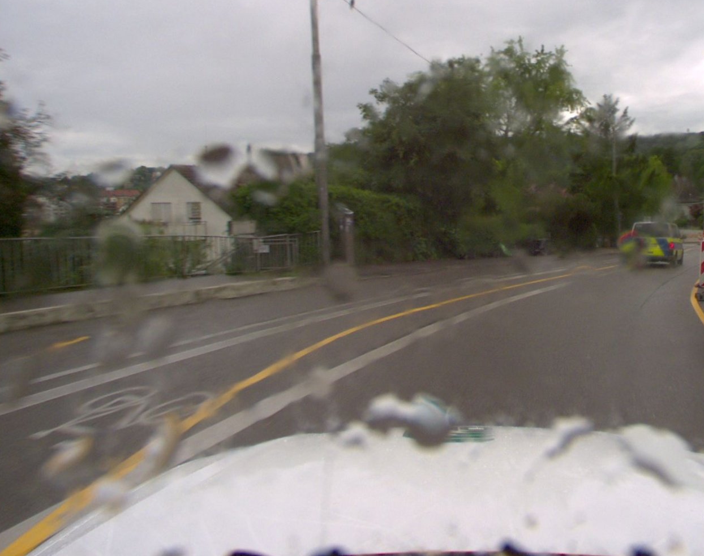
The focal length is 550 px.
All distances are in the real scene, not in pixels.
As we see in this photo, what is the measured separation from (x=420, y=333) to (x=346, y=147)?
17.7 meters

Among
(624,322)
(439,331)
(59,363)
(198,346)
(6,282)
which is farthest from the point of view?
(6,282)

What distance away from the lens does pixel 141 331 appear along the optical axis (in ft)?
26.2

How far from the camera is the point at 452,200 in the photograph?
2384cm

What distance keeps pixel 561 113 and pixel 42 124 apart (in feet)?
108

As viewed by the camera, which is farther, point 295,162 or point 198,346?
point 295,162

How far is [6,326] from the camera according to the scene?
7.82 m

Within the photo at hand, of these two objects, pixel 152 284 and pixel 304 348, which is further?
pixel 152 284

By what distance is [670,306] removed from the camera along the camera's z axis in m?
9.61

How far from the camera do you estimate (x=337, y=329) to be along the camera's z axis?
7891mm

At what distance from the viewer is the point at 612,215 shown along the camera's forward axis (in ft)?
156

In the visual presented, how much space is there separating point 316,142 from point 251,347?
10.9 metres

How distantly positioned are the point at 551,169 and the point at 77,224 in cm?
3127

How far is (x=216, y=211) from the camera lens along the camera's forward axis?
37455mm

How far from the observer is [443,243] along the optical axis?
75.0 ft

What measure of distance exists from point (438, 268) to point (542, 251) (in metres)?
15.4

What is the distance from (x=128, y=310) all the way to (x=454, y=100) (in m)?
16.3

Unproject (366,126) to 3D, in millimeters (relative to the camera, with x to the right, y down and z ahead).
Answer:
(794, -6883, 24828)

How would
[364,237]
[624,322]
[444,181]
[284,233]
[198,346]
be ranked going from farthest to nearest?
1. [444,181]
2. [364,237]
3. [284,233]
4. [624,322]
5. [198,346]

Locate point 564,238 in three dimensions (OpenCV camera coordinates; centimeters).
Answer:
(1508, -263, 3664)

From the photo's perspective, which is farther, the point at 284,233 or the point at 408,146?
the point at 408,146

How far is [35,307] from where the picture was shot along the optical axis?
30.5ft

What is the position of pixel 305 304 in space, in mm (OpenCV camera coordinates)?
(-726, 430, 10139)
